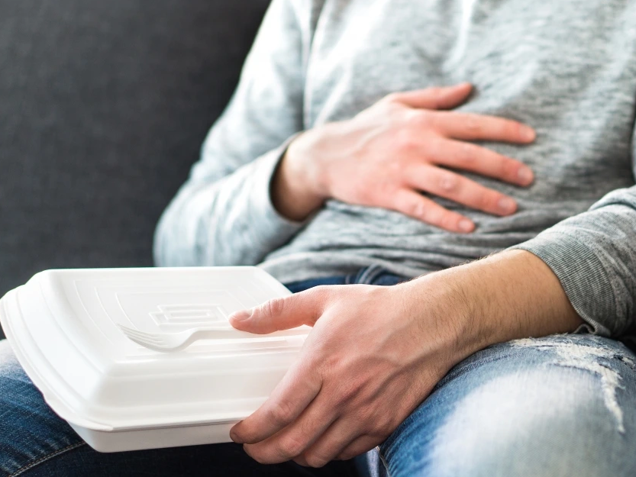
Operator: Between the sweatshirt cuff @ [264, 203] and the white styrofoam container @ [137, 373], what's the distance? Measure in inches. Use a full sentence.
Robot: Going straight from the sweatshirt cuff @ [264, 203] to the white styrofoam container @ [137, 373] covers 15.9 inches.
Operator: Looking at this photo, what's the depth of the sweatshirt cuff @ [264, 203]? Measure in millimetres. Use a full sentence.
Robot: The range from the camera to the sweatshirt cuff @ [264, 203] is 1077 millimetres.
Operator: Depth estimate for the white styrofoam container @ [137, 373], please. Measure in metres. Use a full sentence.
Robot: In camera coordinates, the white styrofoam container @ [137, 373] has a depth of 0.692 metres.
